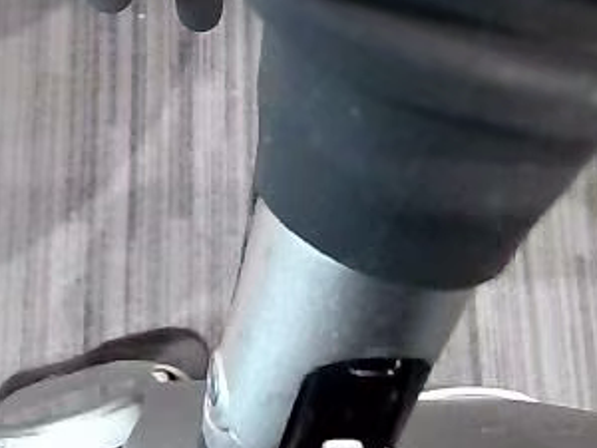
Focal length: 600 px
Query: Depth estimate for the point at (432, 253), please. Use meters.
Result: 0.07 meters
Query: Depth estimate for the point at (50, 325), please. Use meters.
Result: 0.58 meters
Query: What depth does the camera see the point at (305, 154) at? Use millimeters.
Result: 64 millimeters
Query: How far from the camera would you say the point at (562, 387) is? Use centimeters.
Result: 70 centimeters
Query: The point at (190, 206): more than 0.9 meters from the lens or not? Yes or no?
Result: no
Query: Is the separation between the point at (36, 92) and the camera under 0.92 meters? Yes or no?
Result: yes
